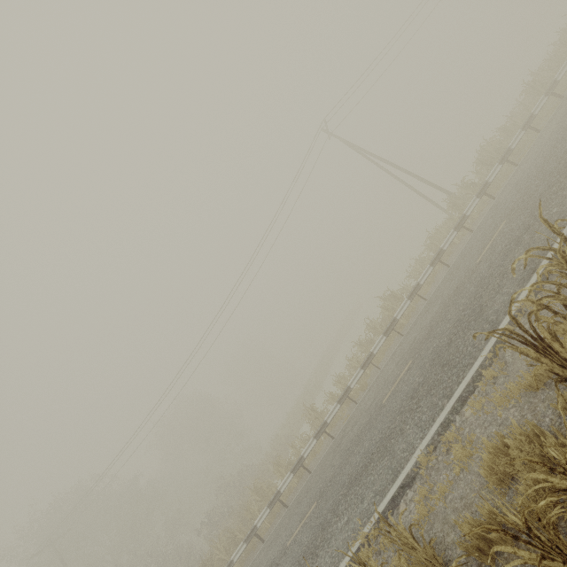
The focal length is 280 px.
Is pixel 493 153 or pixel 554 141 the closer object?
pixel 554 141

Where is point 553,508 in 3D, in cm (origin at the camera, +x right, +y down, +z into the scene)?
(299, 249, 315)

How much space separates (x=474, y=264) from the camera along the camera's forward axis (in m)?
9.97

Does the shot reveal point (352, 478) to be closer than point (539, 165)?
Yes

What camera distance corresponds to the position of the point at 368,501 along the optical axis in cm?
675

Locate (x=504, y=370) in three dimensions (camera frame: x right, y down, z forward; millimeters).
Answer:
(4297, 1697, 5512)

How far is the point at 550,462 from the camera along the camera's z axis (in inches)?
141

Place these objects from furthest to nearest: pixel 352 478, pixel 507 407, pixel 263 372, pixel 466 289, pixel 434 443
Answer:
pixel 263 372
pixel 466 289
pixel 352 478
pixel 434 443
pixel 507 407

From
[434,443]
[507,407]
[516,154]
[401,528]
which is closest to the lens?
[401,528]

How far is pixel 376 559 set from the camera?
5496mm

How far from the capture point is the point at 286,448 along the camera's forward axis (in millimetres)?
26828

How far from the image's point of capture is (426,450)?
6.03 meters

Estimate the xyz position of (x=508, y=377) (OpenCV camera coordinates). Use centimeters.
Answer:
(419, 176, 527)

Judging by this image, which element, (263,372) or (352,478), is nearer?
(352,478)

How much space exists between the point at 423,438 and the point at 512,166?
15.6 metres

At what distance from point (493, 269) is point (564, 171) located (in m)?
3.31

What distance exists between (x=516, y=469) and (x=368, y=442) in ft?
18.7

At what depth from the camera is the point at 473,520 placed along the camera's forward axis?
3.74 m
